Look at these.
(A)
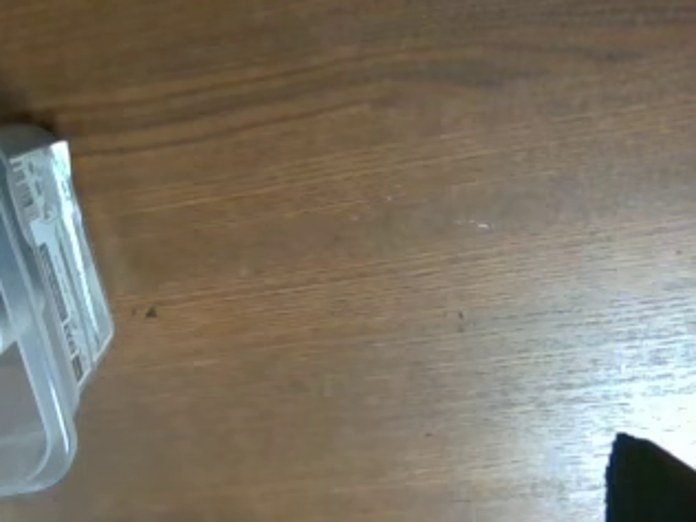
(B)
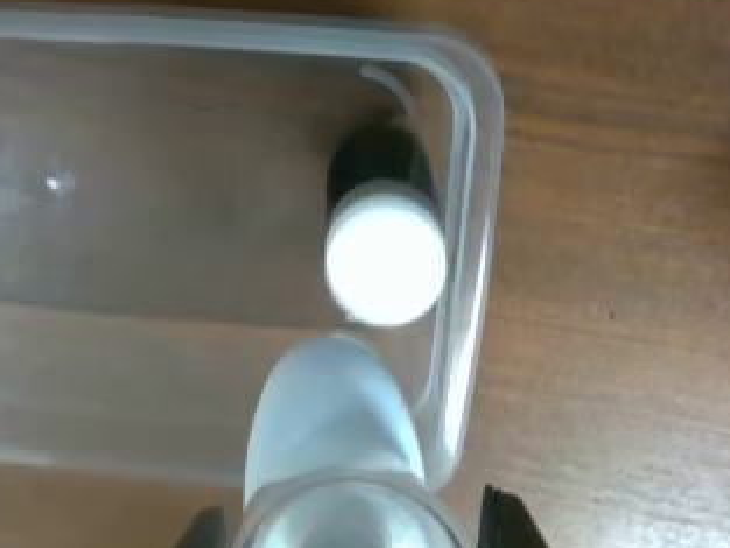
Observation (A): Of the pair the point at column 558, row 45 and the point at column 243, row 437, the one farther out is the point at column 243, row 437.
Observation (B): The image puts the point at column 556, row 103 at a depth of 30cm.
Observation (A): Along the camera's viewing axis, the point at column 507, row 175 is 32cm out.
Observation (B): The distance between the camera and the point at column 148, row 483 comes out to 33cm.
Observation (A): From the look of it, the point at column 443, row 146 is 31cm from the camera.
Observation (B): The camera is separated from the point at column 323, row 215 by 31cm.
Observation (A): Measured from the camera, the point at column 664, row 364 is 34cm away.
